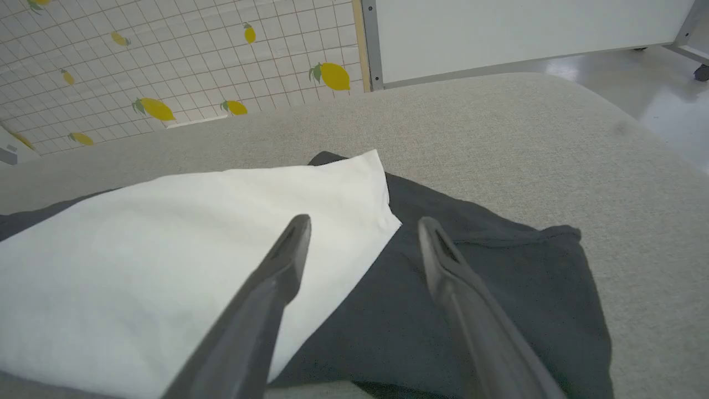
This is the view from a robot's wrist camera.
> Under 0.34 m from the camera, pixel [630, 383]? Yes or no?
Yes
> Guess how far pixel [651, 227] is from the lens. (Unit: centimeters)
I'd estimate 19.3 cm.
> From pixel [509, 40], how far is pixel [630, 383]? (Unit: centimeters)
Roughly 113.9 cm.
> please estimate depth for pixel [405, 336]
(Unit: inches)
It's roughly 6.7 in from the lens.
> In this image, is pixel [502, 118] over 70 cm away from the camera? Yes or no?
No
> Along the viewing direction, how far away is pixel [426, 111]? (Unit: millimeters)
It's roughly 326 mm from the lens.
